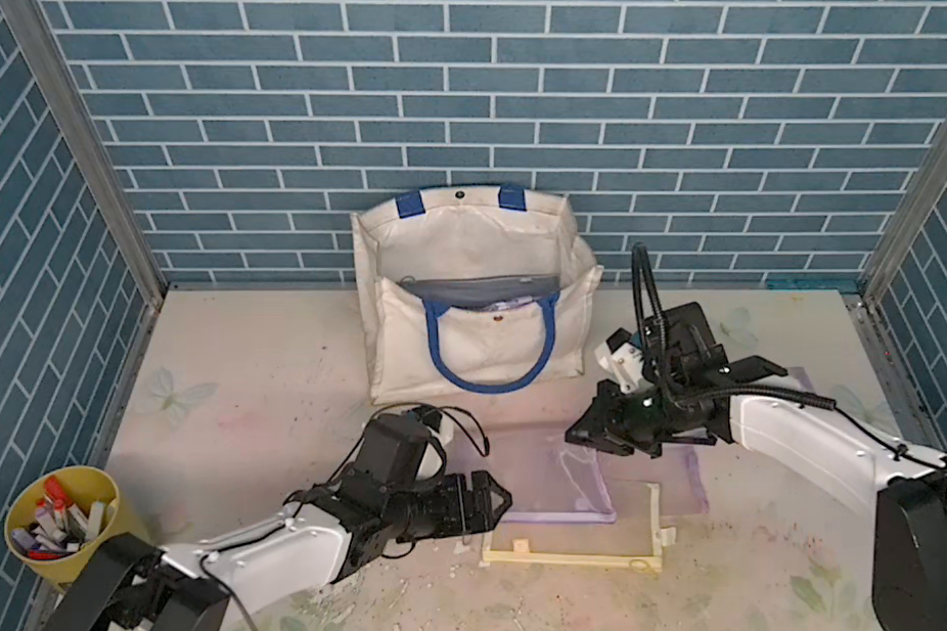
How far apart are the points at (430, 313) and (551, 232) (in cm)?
25.3
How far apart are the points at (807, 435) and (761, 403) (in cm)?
5.7
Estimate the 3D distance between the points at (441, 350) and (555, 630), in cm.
36.6
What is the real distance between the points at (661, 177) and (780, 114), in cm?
17.9
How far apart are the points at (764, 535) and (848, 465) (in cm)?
44.1
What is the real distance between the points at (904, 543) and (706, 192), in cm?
73.4
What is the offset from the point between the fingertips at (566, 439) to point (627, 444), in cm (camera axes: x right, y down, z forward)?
5.9, -0.3, -8.1
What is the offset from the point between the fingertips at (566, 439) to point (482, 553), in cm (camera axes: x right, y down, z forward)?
-10.2, 14.5, 2.5
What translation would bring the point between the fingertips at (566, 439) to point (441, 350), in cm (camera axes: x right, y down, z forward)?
-15.4, -10.8, 5.1
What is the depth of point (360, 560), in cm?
67.3
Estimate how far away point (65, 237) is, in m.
1.02
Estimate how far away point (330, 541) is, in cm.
63.2
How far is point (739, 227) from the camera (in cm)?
118.7
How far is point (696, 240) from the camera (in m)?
1.21
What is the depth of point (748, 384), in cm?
67.9
